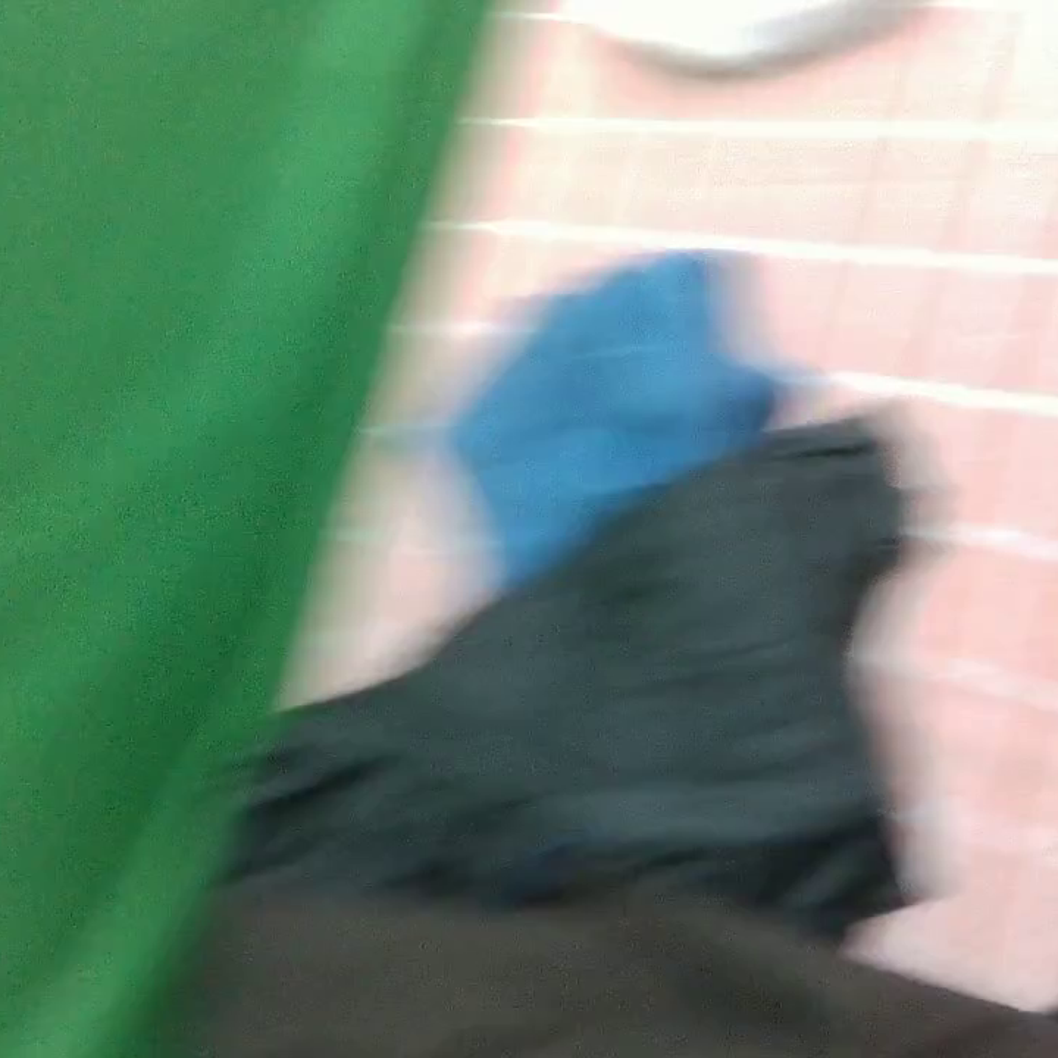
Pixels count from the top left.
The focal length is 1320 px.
Please work out how wide the blue garment at pixel [612, 398] is. Give it in cm. Answer in a sentence. For the blue garment at pixel [612, 398], the width is 13.3 centimetres.
Checking: how far is the greenish-black shirt at pixel [653, 735] from my camera right now (cm)? Answer in a sentence. The estimated depth of the greenish-black shirt at pixel [653, 735] from the camera is 46.5 centimetres.
How far is the blue garment at pixel [612, 398] from me, looking through this camera (cm)? Answer in a sentence. In this image, the depth of the blue garment at pixel [612, 398] is roughly 49.7 centimetres.
Between the greenish-black shirt at pixel [653, 735] and the blue garment at pixel [612, 398], what's the distance (cm)? Answer in a sentence. Between the greenish-black shirt at pixel [653, 735] and the blue garment at pixel [612, 398], the distance is 12.7 centimetres.
